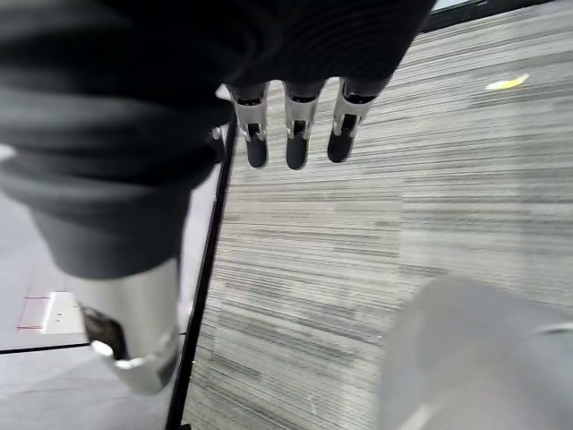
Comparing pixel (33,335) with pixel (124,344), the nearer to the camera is pixel (124,344).
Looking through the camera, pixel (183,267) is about eighty centimetres away.
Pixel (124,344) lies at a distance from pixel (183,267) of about seventy-six centimetres.
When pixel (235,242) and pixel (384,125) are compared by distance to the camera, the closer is pixel (384,125).
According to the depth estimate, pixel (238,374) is seventy-nine centimetres from the camera.
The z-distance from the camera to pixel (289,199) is eighty-five centimetres.
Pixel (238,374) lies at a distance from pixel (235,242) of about thirty-nine centimetres.
